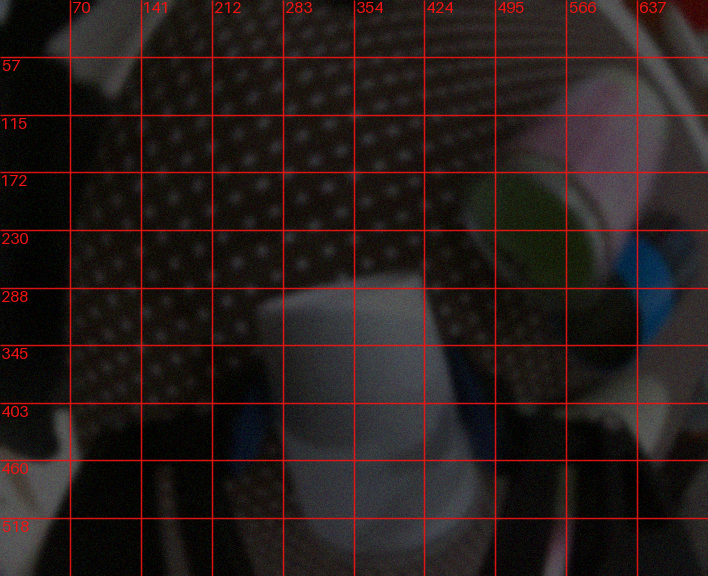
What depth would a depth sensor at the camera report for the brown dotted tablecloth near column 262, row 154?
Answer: 0.104 meters
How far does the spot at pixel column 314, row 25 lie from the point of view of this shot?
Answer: 0.098 meters
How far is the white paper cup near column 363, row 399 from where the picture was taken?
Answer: 0.077 meters
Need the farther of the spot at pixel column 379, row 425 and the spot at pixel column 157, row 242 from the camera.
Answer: the spot at pixel column 157, row 242
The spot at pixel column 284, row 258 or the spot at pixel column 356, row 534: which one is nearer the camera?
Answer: the spot at pixel column 356, row 534
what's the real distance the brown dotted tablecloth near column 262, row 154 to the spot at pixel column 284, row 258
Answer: 0.039 meters
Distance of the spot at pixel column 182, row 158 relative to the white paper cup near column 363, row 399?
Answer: 0.102 meters
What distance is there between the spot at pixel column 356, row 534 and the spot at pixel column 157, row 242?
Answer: 0.123 meters
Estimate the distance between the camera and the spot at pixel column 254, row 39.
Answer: 0.094 meters
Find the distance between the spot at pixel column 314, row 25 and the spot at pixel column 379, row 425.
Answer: 0.147 meters
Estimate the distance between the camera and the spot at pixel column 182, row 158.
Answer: 0.098 meters
